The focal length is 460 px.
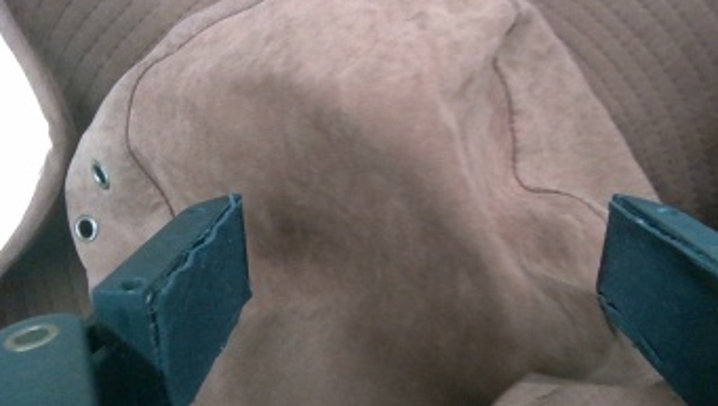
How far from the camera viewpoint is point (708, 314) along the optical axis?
0.066 m

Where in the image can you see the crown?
(361, 179)

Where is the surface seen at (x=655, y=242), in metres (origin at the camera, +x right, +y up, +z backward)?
(0.052, -0.007, -0.077)

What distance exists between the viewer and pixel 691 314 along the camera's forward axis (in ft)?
0.229

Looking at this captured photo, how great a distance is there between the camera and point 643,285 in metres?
0.082

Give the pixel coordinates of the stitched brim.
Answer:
[676,64]

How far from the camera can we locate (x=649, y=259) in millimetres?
80

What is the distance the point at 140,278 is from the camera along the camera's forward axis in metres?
0.067

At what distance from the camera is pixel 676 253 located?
2.85 inches

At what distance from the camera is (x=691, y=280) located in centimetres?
6.9

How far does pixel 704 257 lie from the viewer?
0.223ft
